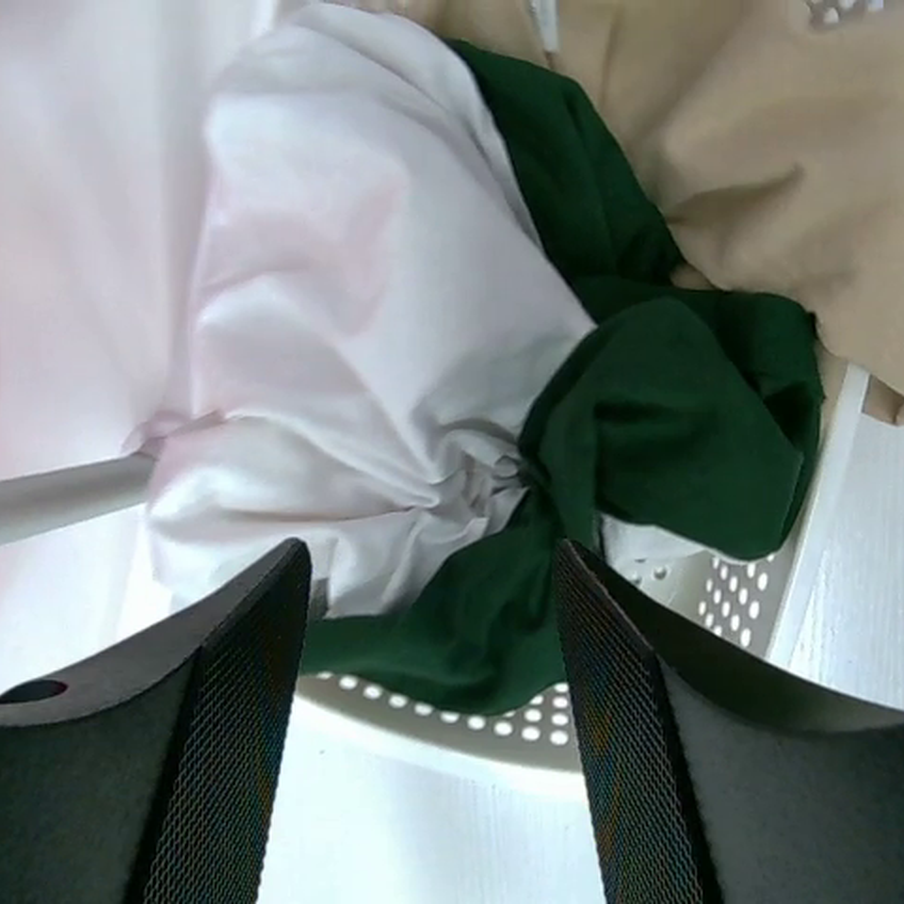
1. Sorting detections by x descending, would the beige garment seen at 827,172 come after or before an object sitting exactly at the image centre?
Before
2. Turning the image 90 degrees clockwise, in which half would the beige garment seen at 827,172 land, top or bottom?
Bottom
